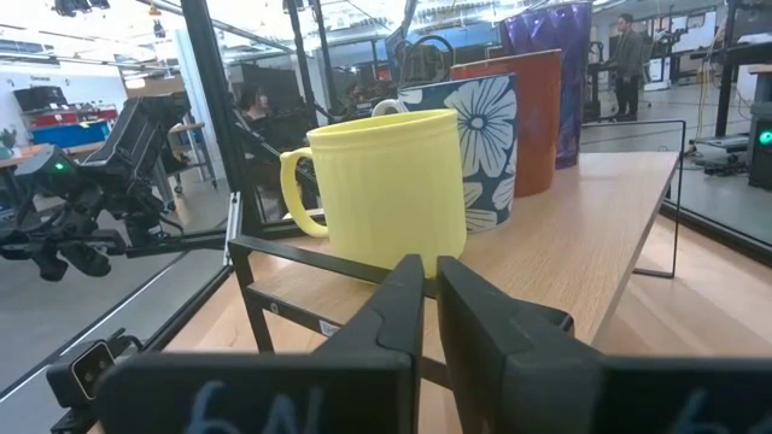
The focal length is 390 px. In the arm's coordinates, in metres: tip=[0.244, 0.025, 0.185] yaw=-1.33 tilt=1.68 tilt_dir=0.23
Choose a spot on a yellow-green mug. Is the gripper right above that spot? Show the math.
Yellow-green mug: at (392, 187)
Spot straight below the gripper: below the image
Gap right in the image ≈ -0.006 m
Gap up in the image ≈ 0.094 m
Image right, in the arm's axes = (cos(yaw), sin(yaw)) = (cos(-1.33), sin(-1.33)) = (0.238, -0.971)
Image up, in the arm's axes = (-sin(yaw), cos(yaw)) = (0.971, 0.238)
Move = gap right × image right + gap up × image up = -0.006 × (0.238, -0.971) + 0.094 × (0.971, 0.238) = (0.090, 0.028) m
Goal = tip + move = (0.244, 0.025) + (0.090, 0.028) = (0.334, 0.053) m
Length of the move = √(0.090² + 0.028²) = 0.094 m
Lined up (within 0.02 m)? 0.094 ≥ 0.02, so no
